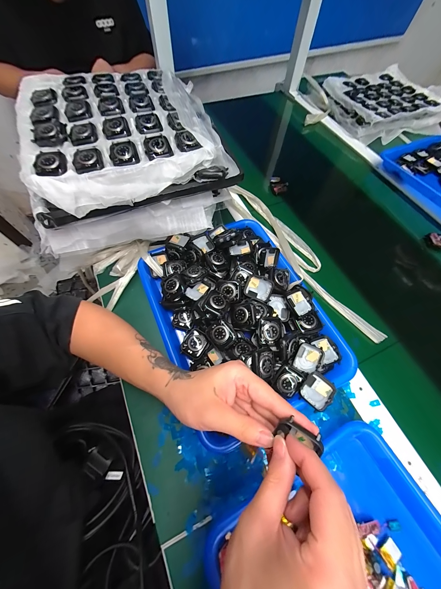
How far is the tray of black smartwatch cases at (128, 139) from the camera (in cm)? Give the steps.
Endpoints: (19, 174), (242, 174)
Real size ~ 38.8 cm
Size in the image = 242 - 19 = 223 px
Focal length ~ 210 px
Depth = focal length * real size / size in the image = 210 * 38.8 / 223 = 36.5 cm
